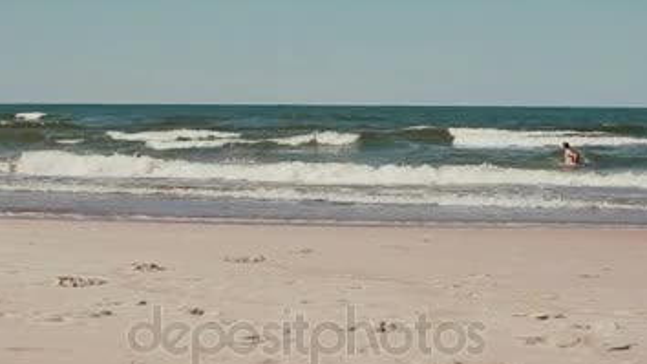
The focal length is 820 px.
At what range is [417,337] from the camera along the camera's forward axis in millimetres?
5027

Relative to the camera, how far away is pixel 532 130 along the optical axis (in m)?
39.4

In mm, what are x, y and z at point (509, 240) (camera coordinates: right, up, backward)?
(2243, -711, -9993)

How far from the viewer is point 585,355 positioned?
472 cm

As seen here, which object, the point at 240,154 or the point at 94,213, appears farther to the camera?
the point at 240,154

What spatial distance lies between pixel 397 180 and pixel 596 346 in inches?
568

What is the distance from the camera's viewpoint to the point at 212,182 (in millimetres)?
18366

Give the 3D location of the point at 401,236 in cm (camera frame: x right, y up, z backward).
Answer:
(96, -68, -1015)

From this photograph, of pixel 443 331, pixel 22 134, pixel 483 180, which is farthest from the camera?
pixel 22 134

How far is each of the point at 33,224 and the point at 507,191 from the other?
9782 mm

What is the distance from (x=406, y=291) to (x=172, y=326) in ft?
7.15

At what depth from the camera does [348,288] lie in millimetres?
6690

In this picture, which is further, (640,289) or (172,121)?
(172,121)

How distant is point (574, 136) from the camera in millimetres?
34565

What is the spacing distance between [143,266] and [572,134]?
30724 millimetres

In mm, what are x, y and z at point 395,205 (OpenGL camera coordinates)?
(1250, -416, -14314)

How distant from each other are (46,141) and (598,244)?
24.0 meters

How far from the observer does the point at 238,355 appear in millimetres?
4505

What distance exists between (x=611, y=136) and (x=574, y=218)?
2445 centimetres

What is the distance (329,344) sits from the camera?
189 inches

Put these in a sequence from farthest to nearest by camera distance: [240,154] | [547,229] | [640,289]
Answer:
[240,154] > [547,229] > [640,289]

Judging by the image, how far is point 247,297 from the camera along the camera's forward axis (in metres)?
6.19

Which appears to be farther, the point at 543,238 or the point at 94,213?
the point at 94,213
